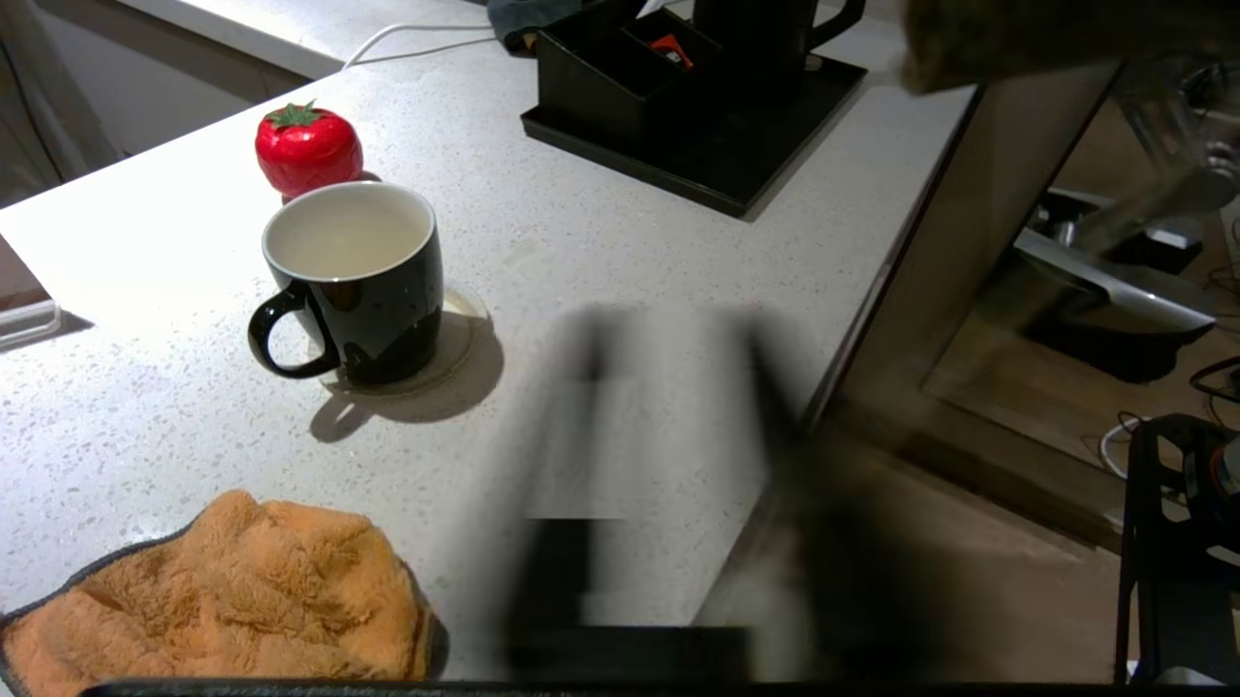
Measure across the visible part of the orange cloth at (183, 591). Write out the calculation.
True span ≈ 16.7 cm
Endpoints: (48, 598), (415, 581)
Span in the image = √((415 - 48)² + (598 - 581)²) = 367 px
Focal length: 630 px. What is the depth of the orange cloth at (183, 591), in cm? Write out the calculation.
Distance from the camera = focal length × true span / span in the image = 630 × 16.7 / 367 = 28.7 cm
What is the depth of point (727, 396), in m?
0.42
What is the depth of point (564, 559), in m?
0.33
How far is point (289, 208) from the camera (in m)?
0.36
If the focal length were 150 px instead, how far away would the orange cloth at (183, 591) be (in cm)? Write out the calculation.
Distance from the camera = focal length × true span / span in the image = 150 × 16.7 / 367 = 6.8 cm
